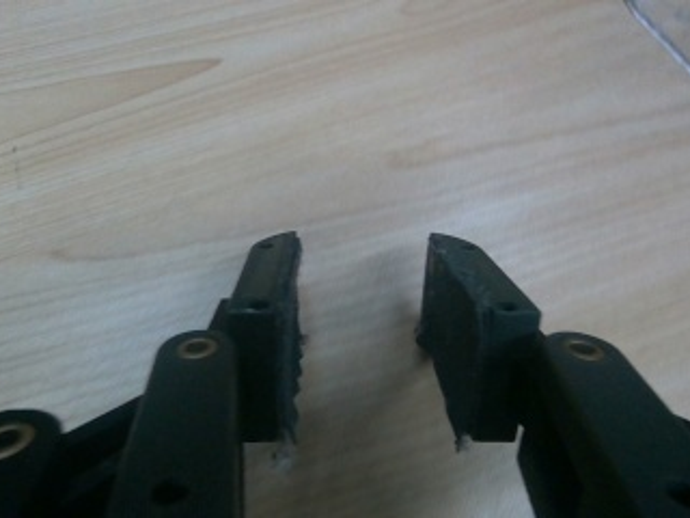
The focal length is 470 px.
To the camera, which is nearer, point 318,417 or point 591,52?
point 318,417

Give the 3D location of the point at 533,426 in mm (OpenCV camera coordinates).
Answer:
(28, 25, 70)

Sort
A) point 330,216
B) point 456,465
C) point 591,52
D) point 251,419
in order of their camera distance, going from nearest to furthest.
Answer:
1. point 251,419
2. point 456,465
3. point 330,216
4. point 591,52

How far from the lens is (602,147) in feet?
0.45

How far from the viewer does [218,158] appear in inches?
5.01

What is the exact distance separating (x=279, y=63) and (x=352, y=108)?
0.03m

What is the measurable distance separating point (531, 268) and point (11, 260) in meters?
0.13

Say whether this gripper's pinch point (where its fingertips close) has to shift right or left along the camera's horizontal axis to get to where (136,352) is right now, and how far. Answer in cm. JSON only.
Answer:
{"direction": "left", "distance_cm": 5.0}

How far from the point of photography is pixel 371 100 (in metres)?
0.14

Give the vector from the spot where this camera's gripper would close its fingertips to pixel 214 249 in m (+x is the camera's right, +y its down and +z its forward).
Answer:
(-0.036, -0.010, 0.002)

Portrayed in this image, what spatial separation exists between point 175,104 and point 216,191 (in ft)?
0.11

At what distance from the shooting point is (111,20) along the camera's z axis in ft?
0.48

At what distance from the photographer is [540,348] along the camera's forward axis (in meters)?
0.07

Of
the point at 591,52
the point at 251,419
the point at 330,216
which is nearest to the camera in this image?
the point at 251,419

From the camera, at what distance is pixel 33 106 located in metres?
0.13

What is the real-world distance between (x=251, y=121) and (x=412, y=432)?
0.305ft

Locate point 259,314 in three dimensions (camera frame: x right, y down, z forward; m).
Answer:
(-0.013, 0.008, 0.070)

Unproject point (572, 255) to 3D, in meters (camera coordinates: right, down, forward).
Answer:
(0.057, -0.001, 0.122)

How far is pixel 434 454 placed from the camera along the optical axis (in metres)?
0.10

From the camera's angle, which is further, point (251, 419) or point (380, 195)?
point (380, 195)

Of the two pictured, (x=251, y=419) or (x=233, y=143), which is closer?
(x=251, y=419)

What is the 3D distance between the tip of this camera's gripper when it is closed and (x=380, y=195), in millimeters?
28

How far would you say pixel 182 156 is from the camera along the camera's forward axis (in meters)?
0.13

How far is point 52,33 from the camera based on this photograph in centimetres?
14.3

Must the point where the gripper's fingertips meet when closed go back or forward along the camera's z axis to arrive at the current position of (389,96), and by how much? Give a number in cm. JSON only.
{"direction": "forward", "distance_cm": 2.7}

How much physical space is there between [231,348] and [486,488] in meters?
0.06

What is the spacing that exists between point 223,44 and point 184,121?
3.3cm
